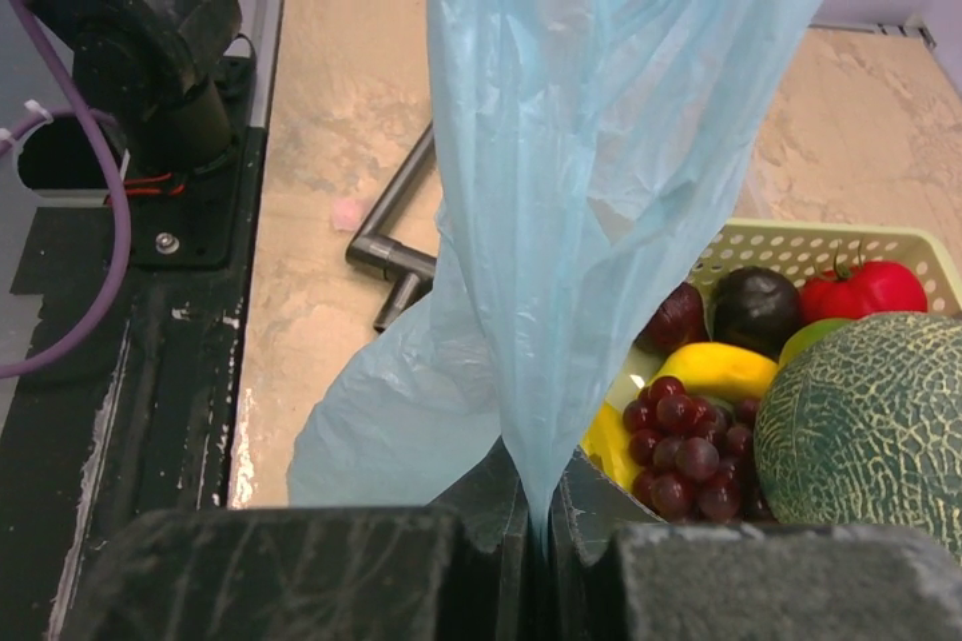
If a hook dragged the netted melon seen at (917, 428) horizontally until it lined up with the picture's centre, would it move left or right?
Left.

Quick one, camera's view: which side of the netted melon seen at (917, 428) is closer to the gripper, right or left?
Left.

